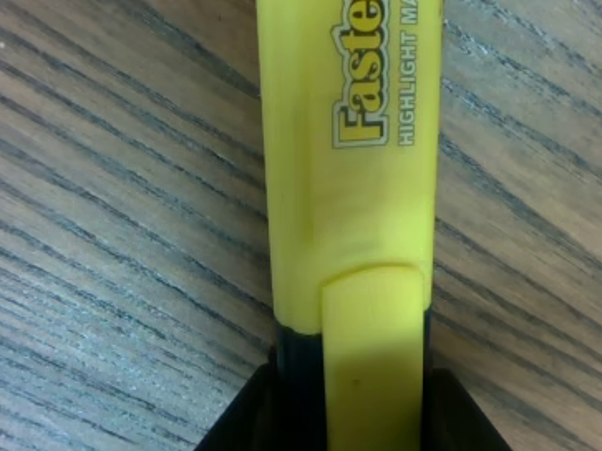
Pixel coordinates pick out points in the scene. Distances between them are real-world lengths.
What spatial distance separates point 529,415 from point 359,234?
58mm

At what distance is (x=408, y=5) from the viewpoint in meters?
0.065

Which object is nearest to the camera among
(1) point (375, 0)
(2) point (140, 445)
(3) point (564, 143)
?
(1) point (375, 0)

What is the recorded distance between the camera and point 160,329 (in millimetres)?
97

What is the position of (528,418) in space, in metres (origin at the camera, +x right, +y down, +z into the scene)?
(0.044, 0.038, 0.102)

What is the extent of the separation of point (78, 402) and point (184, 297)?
28 millimetres

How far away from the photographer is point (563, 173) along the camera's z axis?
86 millimetres

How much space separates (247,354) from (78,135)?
46mm

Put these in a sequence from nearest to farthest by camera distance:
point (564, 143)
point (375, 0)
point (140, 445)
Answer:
point (375, 0) → point (564, 143) → point (140, 445)

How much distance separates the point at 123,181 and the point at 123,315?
0.024 meters

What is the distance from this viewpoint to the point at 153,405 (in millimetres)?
102

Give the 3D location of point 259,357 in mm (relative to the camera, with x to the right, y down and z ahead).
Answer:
(-7, 23, 99)

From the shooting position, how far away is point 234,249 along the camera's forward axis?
0.092 meters

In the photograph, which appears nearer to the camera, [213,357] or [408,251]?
[408,251]

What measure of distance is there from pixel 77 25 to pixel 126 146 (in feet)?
0.062

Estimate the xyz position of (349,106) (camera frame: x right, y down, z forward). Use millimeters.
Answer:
(6, -15, 67)

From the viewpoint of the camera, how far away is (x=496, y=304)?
9.4cm

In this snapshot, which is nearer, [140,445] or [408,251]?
[408,251]

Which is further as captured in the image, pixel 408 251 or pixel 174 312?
pixel 174 312

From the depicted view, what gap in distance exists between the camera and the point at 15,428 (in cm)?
10.4

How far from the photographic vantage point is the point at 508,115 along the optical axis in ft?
0.275

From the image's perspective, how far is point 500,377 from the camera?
99 mm
